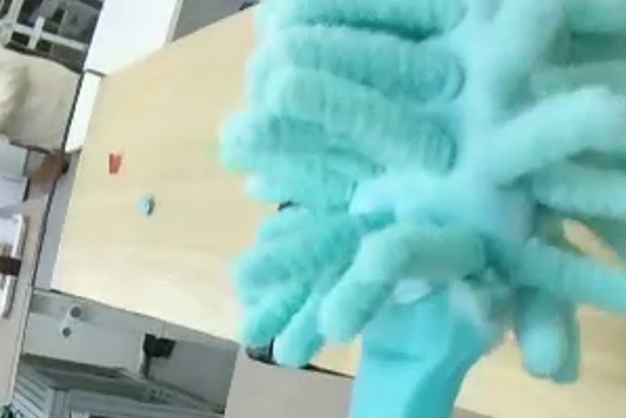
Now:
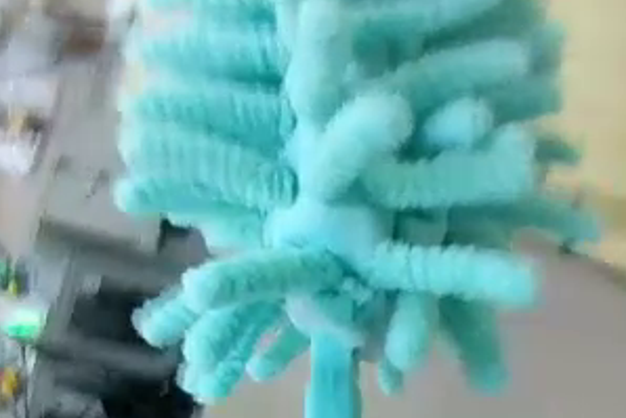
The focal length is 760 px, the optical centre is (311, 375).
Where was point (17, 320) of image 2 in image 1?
out of view
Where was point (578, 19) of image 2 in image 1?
hidden
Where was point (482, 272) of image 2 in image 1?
moved
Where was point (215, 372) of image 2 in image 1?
moved
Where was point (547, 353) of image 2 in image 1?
out of view
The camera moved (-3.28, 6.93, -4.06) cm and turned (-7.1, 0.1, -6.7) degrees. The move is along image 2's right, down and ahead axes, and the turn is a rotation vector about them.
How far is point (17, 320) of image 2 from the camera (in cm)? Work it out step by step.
In image 1: out of view, so can't triangulate
Estimated depth ~ 219.4 cm
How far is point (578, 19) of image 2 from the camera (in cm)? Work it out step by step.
In image 1: hidden, so can't triangulate
Estimated depth ~ 27.7 cm
